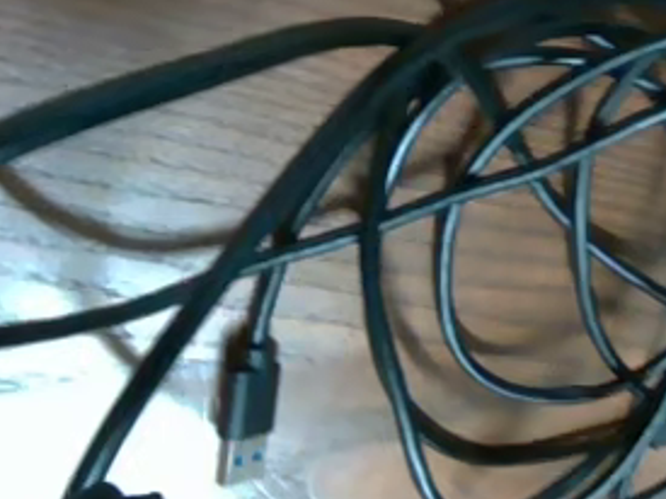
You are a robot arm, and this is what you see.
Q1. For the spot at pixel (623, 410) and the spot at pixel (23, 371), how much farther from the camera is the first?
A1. 57 mm

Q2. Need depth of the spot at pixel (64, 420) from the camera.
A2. 195 mm

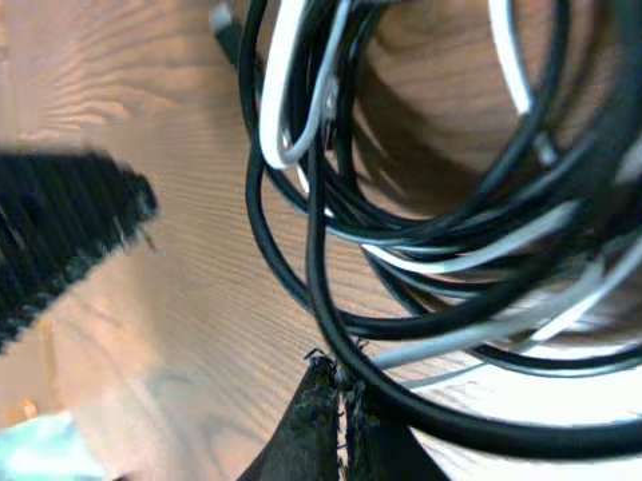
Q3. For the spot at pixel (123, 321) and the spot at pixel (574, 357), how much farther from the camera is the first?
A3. 296 mm

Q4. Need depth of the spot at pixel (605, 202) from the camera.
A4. 91 mm

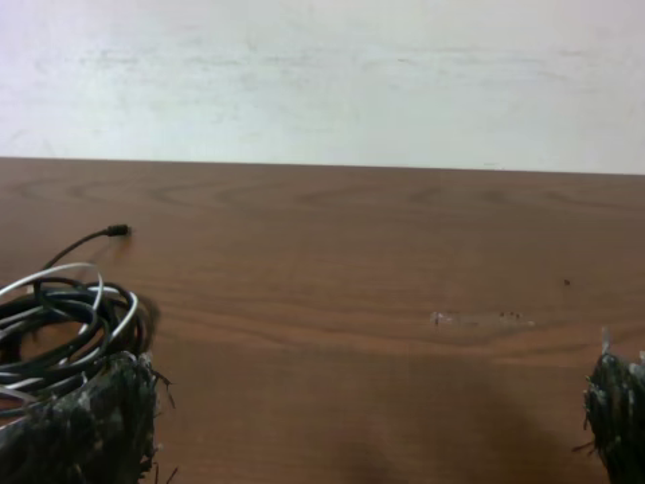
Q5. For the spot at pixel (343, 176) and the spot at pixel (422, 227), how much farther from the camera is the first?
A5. 120 mm

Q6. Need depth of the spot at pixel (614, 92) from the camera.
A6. 486 mm

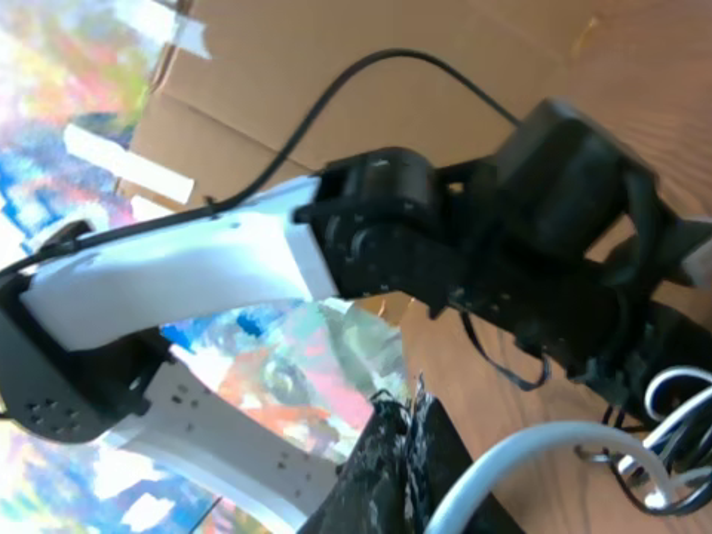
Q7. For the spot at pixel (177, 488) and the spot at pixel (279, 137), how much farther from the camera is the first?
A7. 239 mm

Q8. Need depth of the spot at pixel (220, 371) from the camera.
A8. 1100 mm

